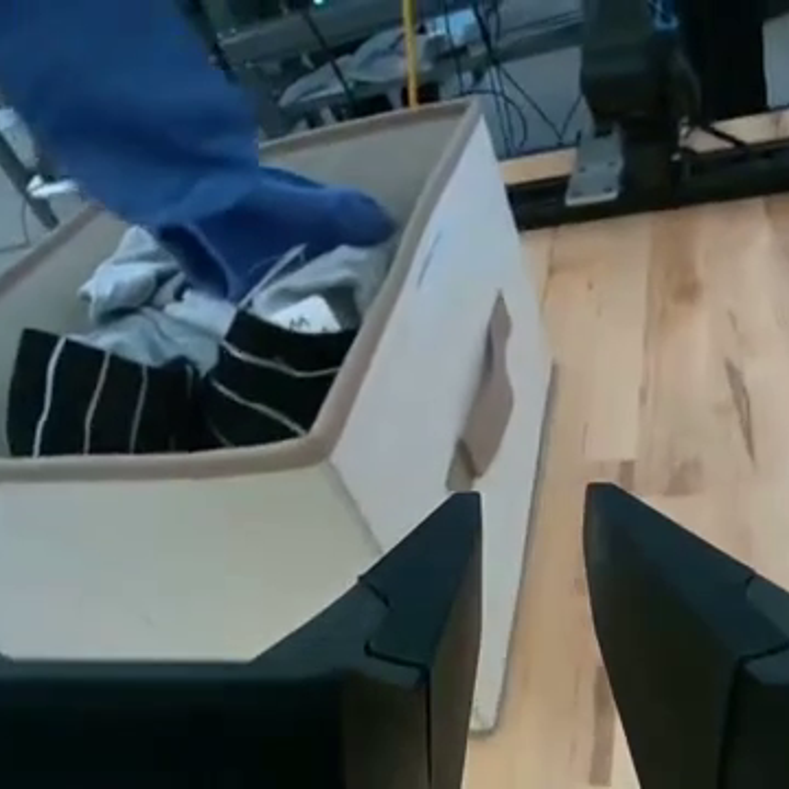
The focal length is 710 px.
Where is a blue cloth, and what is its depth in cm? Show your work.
Position in the image: (134, 112)
Edge pixels: (88, 192), (212, 68)
Apparent size = sqrt((212 - 88)^2 + (192 - 68)^2) = 175 px
Actual size: about 8.6 cm
Depth = focal length * actual size / apparent size = 710 * 8.6 / 175 = 34.9 cm
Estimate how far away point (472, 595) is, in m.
0.090
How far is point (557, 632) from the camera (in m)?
0.393
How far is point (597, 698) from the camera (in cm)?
35.9
